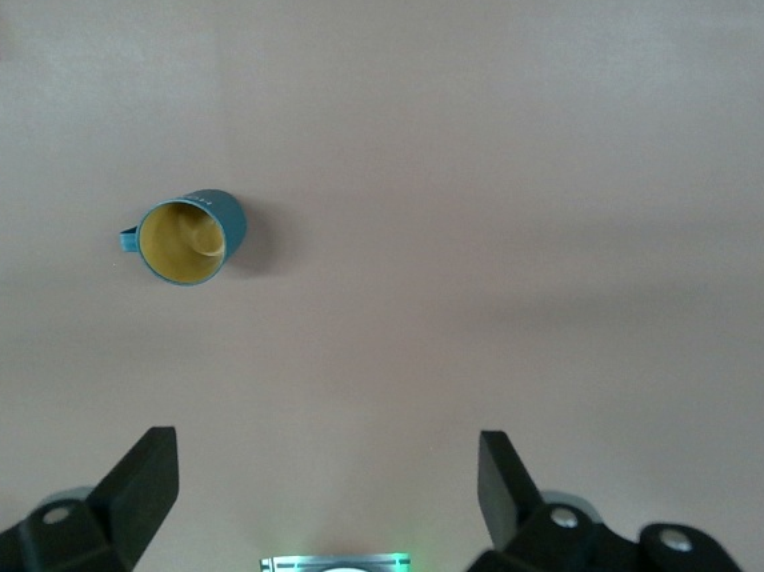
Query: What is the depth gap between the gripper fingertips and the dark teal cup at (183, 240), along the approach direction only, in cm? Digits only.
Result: 39.4
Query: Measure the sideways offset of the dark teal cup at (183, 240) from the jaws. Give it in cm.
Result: 18.2 left
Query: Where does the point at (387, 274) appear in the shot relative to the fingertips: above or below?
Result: above
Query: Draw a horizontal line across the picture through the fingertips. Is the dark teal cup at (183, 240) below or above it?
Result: above
